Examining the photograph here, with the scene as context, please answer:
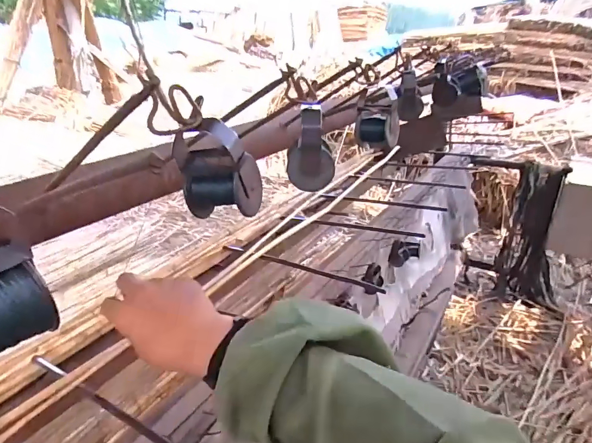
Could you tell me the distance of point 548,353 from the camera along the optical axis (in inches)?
61.43

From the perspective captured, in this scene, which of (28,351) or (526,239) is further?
(526,239)

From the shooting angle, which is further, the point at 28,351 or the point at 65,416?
the point at 65,416

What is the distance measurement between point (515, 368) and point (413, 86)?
4.391ft

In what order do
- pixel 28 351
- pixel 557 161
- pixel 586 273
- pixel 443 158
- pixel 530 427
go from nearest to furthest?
pixel 28 351 < pixel 530 427 < pixel 443 158 < pixel 586 273 < pixel 557 161

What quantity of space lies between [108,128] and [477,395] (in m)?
1.544

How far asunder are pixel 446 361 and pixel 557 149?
64.69 inches

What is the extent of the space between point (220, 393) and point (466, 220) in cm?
163.3

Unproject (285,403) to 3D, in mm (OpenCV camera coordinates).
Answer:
(-7, 120, 262)

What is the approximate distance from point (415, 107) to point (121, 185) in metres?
0.459

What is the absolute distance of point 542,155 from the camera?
2.397m

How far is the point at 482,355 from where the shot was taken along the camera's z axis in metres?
1.583

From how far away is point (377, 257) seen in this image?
3.396ft

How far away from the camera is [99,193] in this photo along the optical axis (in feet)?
1.609

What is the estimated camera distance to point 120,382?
30.12 inches

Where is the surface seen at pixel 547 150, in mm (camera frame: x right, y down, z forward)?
(1531, -434, 2439)

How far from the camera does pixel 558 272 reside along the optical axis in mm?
2173

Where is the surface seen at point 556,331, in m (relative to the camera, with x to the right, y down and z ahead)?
(1.053, 0.446, 1.618)

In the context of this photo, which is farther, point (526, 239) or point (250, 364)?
point (526, 239)

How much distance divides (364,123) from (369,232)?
55.7 centimetres

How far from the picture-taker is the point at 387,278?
1.158 m

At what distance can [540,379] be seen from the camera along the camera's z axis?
4.738 feet

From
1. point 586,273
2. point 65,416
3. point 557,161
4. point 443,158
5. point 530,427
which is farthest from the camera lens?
point 557,161
